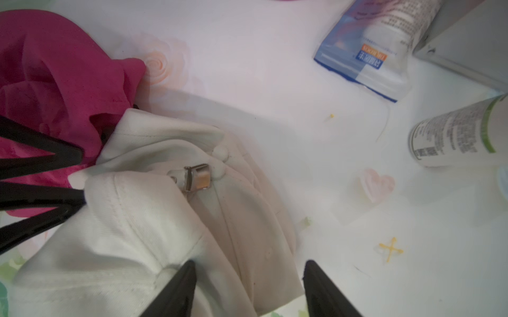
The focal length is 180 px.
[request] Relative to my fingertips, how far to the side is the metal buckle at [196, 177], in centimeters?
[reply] left 3.7 centimeters
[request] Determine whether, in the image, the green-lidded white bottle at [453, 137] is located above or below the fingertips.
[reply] above
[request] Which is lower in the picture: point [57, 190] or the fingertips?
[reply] the fingertips
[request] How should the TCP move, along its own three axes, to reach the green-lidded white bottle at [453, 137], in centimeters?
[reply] right 16.7 centimeters, up 4.2 centimeters and forward 7.9 centimeters
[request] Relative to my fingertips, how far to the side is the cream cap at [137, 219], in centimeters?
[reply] left 5.5 centimeters
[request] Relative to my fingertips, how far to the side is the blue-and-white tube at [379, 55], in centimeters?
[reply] right 12.5 centimeters
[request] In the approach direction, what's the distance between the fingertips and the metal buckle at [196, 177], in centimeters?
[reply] 4.3 centimeters
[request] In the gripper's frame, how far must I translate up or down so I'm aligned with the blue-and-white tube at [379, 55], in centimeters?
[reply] up 10.1 centimeters
